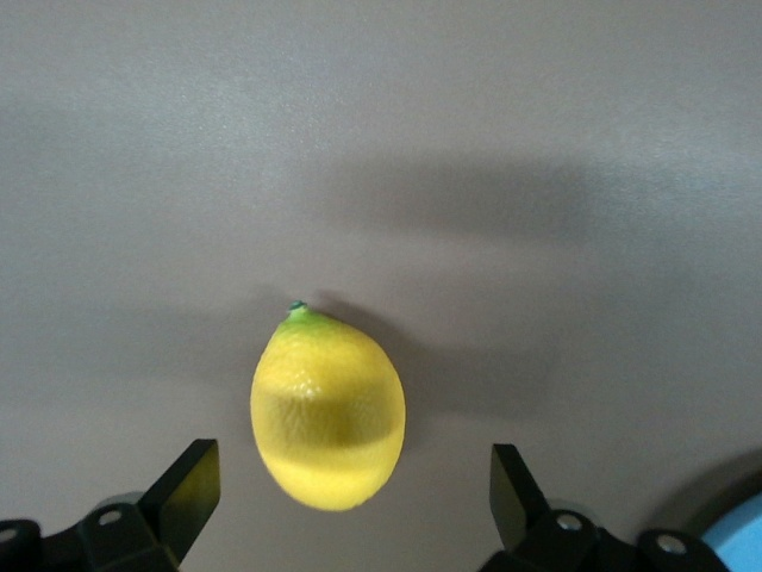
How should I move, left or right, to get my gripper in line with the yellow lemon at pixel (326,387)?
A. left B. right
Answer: A
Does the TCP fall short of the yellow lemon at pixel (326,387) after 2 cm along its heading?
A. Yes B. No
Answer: B
